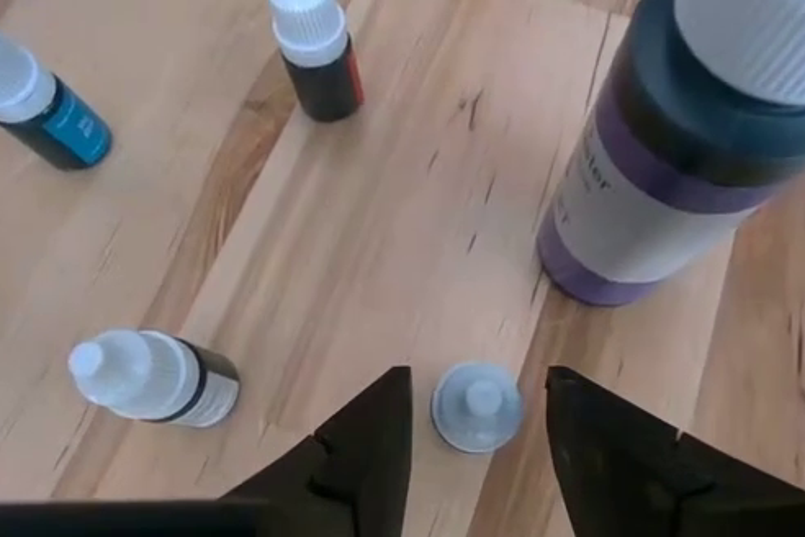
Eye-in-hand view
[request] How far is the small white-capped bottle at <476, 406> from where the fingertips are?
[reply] 1.0 centimeters
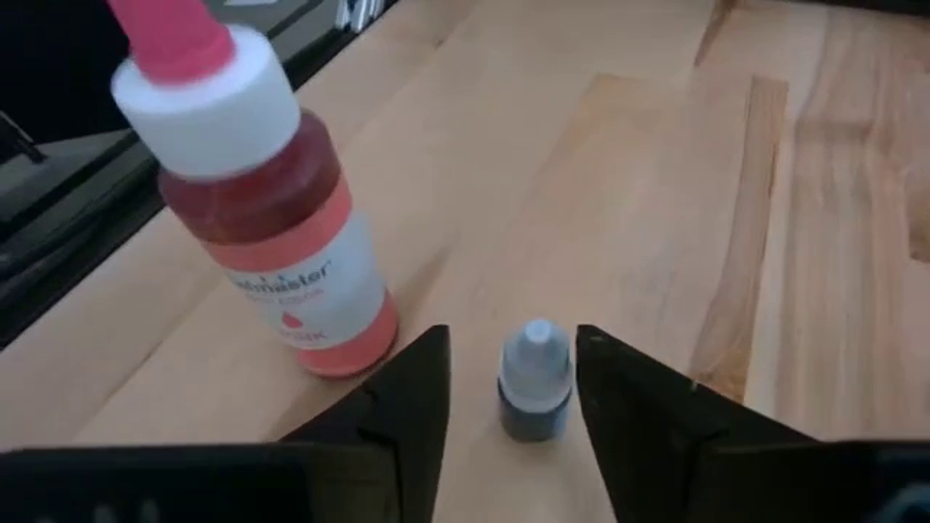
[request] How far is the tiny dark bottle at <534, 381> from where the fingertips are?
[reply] 1.0 centimeters
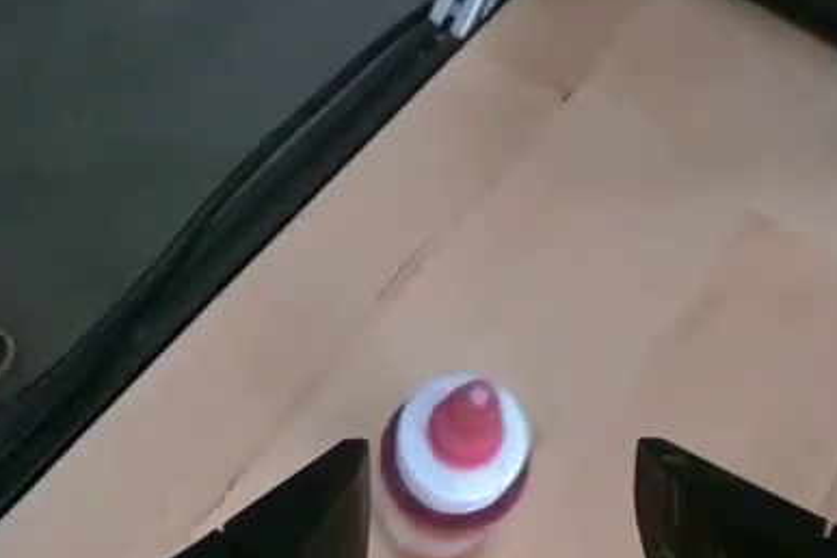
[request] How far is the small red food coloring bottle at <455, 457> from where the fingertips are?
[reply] 2.7 centimeters
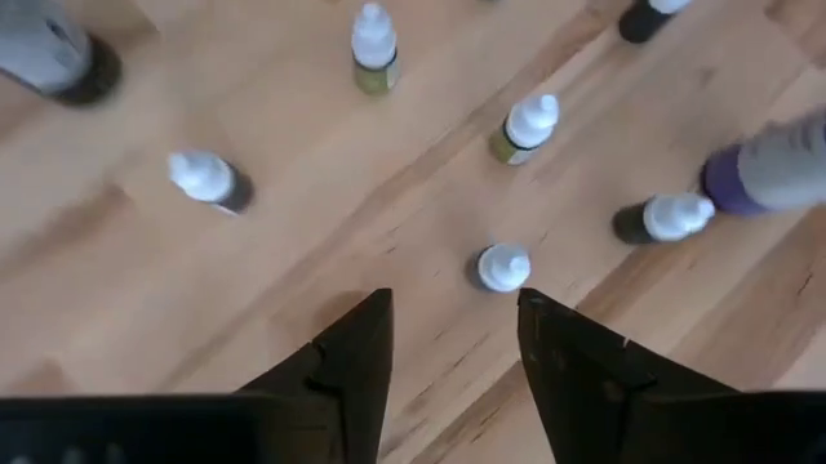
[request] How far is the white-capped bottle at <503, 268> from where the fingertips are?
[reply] 4.2 centimeters
